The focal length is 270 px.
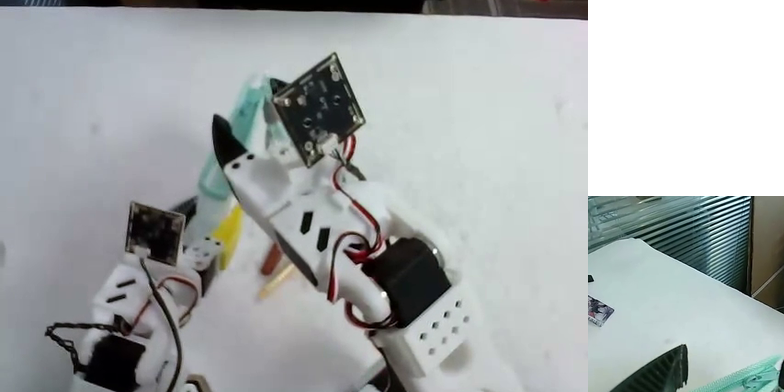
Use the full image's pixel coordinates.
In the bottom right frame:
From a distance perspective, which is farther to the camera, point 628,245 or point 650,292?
point 628,245

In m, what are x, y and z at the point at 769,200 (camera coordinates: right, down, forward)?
(0.349, -0.390, 1.120)

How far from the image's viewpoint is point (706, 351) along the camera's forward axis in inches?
18.00

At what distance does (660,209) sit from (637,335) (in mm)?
525

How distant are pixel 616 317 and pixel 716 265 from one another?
75.9 cm

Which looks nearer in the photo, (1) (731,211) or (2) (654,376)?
(2) (654,376)

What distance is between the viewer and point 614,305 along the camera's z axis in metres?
0.558

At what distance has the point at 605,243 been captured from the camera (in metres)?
0.792

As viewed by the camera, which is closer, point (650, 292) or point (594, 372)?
point (594, 372)

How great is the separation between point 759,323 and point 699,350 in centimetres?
13.7

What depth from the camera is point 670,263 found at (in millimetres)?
685

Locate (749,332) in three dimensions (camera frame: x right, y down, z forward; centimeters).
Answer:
(11.8, 7.2, 48.8)

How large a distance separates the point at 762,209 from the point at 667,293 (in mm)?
707

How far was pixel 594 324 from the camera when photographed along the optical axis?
515 millimetres

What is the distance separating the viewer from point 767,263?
1.272 meters

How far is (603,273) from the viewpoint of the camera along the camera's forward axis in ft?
2.147

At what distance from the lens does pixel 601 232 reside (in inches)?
30.33

